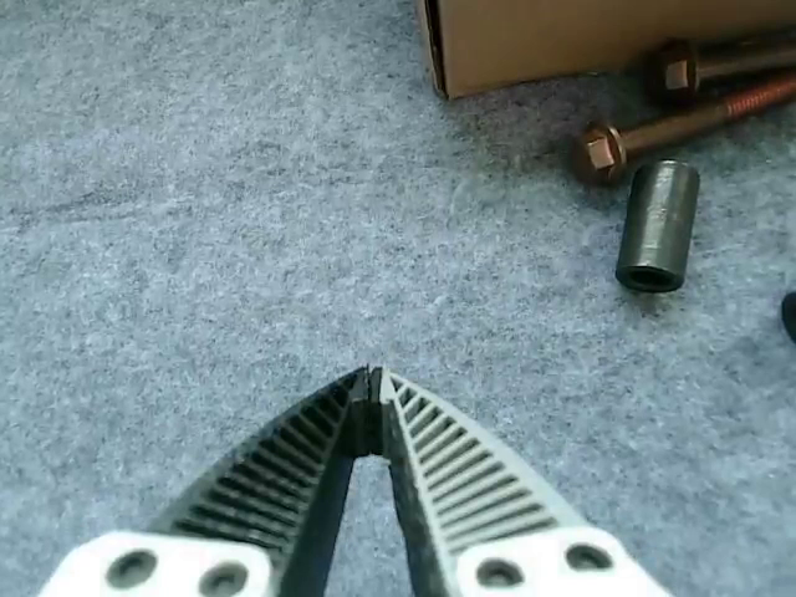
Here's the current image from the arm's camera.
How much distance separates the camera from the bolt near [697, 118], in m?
0.162 metres.
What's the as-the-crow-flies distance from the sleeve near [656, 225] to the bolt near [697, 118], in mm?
40 millimetres.
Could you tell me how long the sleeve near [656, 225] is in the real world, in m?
0.036 metres.
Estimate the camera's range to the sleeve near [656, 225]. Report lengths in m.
0.148 metres.
